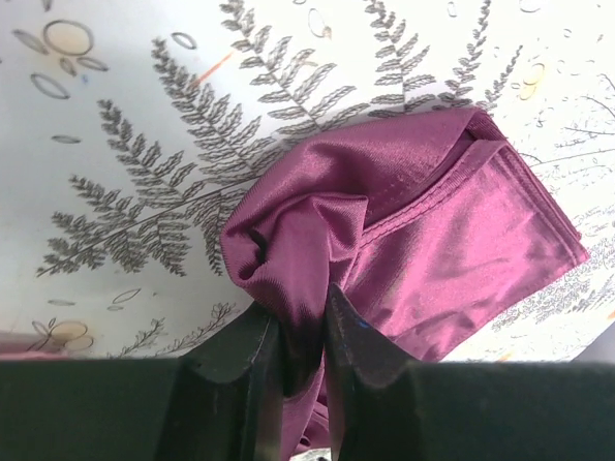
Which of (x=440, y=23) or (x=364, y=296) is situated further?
(x=364, y=296)

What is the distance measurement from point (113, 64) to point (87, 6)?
11 millimetres

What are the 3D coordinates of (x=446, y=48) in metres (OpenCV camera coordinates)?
(0.040, -0.053, 0.117)

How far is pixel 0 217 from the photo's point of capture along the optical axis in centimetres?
9.7

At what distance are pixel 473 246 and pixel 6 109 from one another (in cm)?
18.9

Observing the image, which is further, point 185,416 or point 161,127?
point 161,127

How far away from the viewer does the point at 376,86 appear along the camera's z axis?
11.6cm

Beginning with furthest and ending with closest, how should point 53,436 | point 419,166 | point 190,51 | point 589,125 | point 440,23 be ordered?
point 589,125 → point 419,166 → point 440,23 → point 190,51 → point 53,436

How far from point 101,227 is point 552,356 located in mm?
495

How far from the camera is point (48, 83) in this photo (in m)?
0.083

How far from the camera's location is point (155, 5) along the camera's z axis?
8.2 cm

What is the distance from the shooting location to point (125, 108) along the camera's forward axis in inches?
3.63

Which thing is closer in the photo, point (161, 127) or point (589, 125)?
point (161, 127)

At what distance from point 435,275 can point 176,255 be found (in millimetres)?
134

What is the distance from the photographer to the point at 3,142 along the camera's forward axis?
3.40 inches

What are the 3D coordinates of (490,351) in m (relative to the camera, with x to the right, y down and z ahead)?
(0.154, 0.102, 0.336)

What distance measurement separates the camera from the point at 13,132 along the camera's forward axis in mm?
86

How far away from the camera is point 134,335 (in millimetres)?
143

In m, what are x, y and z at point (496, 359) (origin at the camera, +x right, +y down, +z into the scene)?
(0.170, 0.116, 0.360)

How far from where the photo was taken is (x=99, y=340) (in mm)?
138

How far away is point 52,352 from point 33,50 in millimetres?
98

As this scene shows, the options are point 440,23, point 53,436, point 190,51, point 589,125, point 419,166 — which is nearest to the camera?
point 53,436

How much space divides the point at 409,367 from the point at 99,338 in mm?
133
